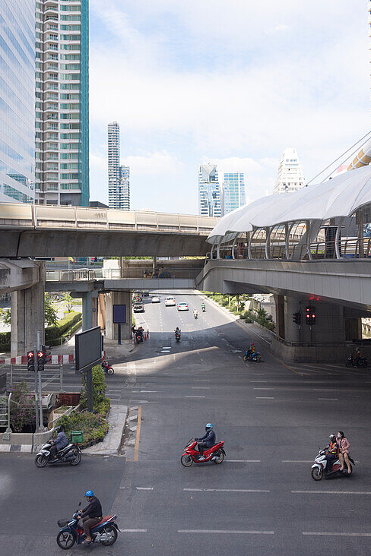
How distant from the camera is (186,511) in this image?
1502 centimetres

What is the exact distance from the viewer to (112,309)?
160 feet

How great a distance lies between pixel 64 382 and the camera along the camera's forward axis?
32.5 m

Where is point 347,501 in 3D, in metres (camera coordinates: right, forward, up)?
(4.49, 15.56, -6.17)

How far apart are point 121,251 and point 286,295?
13.5m

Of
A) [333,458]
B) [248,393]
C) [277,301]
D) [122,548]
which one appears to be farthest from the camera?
[277,301]

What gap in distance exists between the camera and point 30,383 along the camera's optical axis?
96.7 ft

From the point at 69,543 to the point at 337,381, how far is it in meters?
22.2

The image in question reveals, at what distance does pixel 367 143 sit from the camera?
145ft

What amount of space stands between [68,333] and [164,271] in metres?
12.0

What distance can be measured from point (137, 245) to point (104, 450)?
81.9 ft

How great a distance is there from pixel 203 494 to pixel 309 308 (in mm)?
23421

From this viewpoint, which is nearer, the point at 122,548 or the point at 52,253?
the point at 122,548

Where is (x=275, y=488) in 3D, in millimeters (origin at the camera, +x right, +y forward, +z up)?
(2659, 16493, -6165)

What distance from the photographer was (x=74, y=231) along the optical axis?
1534 inches

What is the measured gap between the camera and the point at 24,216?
118ft

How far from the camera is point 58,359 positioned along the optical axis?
3004cm

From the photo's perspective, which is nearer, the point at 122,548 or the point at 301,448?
the point at 122,548

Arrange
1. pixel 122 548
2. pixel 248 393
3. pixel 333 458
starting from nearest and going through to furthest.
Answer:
pixel 122 548, pixel 333 458, pixel 248 393

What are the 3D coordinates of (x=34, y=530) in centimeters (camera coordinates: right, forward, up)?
(-376, 1396, -626)

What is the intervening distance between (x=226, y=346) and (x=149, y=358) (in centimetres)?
813

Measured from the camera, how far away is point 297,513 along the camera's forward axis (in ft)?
48.5

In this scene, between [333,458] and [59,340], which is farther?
[59,340]
